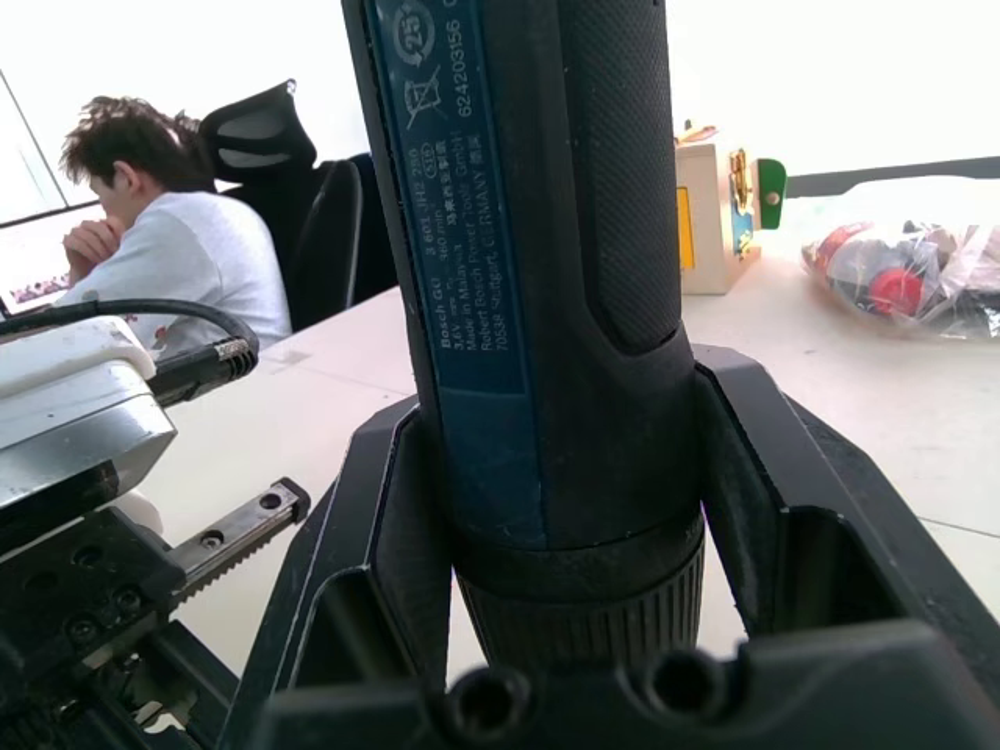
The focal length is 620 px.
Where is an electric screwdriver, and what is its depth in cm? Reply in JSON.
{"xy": [519, 113], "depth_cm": 5.9}
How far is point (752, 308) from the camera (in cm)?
44.7
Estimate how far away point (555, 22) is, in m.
0.06
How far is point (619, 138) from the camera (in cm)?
6.3
